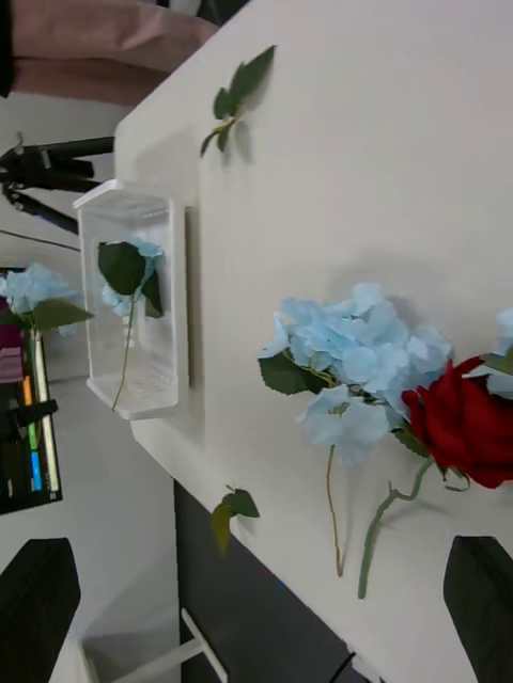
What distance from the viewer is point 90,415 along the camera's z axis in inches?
94.42

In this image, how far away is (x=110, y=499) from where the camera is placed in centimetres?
255.1

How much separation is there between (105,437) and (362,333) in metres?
2.409

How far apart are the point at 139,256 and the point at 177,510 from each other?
8.251 feet

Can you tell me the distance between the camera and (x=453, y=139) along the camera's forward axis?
12.15 inches

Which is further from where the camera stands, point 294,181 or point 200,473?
point 200,473

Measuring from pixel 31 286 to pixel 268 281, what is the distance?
1.260 feet

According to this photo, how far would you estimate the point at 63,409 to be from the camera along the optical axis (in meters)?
2.296

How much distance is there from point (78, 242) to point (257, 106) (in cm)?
195.5

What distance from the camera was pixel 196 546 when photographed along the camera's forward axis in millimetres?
2668

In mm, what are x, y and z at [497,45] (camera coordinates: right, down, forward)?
(165, -199, 278)

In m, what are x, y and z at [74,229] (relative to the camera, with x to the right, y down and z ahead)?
(-0.488, -0.313, 1.154)

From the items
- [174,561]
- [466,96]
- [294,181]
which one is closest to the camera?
[466,96]

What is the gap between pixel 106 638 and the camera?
266.3 centimetres

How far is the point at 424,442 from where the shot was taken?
0.284 metres

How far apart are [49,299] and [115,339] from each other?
0.226 metres

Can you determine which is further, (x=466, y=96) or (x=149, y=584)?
(x=149, y=584)

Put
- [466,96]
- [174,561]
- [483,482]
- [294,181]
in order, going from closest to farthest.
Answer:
[483,482] → [466,96] → [294,181] → [174,561]

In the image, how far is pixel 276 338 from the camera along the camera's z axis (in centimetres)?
38.3

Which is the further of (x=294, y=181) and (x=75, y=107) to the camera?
(x=75, y=107)

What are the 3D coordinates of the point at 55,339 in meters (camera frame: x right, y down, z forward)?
(-1.016, -0.016, 2.170)

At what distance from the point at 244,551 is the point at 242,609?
37.7cm

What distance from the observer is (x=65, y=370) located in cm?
222.2
